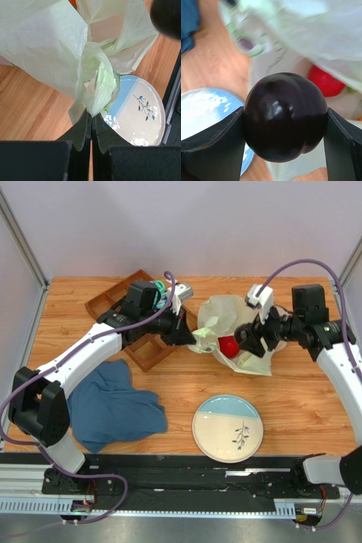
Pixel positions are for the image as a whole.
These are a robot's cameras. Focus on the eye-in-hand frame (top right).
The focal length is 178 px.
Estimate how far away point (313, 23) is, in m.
0.192
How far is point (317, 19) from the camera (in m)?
0.189
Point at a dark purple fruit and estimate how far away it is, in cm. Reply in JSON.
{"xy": [285, 117], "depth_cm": 11.1}
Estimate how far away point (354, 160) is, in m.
0.074
